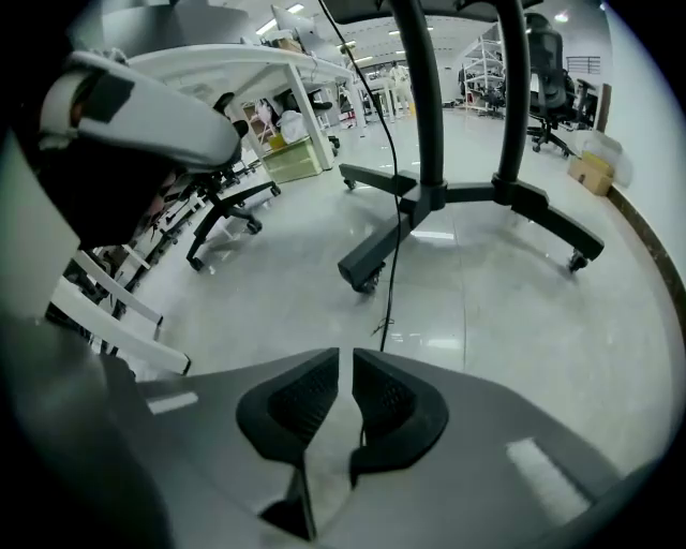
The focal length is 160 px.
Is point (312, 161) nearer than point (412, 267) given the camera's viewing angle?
No

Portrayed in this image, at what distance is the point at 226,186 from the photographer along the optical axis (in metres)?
2.048

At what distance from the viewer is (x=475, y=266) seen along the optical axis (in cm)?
29.5

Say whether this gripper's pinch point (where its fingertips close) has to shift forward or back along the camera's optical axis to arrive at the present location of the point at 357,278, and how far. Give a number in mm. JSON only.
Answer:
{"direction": "forward", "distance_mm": 146}

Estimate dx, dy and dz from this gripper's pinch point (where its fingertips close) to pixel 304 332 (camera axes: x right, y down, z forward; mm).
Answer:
(-76, 73, 200)

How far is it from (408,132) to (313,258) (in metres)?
1.755

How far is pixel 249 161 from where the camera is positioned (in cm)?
263.2

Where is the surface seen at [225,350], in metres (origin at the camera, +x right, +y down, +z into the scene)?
(-0.298, 0.197, 0.320)

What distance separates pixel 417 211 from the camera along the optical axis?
0.911ft

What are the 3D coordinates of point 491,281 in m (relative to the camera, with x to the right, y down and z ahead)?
(0.296, 0.022, 0.263)

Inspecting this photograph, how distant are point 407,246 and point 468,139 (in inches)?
54.19

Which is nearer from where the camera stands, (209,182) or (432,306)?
(432,306)

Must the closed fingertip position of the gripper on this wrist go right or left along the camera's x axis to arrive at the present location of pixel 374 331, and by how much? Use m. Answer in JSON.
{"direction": "right", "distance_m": 0.058}

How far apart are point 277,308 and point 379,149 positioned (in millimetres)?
1234

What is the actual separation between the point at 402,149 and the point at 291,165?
2.424 feet

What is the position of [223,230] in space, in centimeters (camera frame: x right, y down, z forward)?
(-73.9, -24.4, 81.9)

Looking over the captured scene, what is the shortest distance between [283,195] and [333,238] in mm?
591

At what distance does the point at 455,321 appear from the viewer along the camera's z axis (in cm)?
24.5

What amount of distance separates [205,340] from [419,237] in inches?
25.79

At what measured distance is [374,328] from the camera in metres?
0.279

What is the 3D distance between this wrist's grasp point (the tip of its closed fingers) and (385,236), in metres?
0.199

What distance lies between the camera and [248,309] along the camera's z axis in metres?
0.383

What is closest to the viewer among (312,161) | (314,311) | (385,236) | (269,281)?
(385,236)

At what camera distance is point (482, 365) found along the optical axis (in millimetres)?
187

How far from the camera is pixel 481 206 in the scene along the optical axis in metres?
0.398

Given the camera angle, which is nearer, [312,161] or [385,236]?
[385,236]

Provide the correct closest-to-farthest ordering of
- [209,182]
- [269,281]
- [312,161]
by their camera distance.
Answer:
[269,281] < [209,182] < [312,161]
